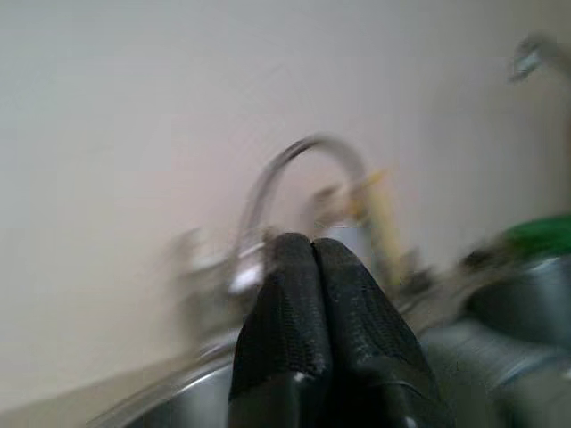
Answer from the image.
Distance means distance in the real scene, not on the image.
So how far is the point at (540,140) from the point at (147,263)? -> about 83.8 cm
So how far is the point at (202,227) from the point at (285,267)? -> about 45.3 cm
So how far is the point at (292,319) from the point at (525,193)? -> about 87.0 cm
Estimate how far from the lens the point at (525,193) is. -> about 77.1 cm
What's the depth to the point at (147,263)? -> about 49.6 cm
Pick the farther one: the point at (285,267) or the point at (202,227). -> the point at (202,227)
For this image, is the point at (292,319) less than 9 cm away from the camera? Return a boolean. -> true
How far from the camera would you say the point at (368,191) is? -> about 56.4 cm
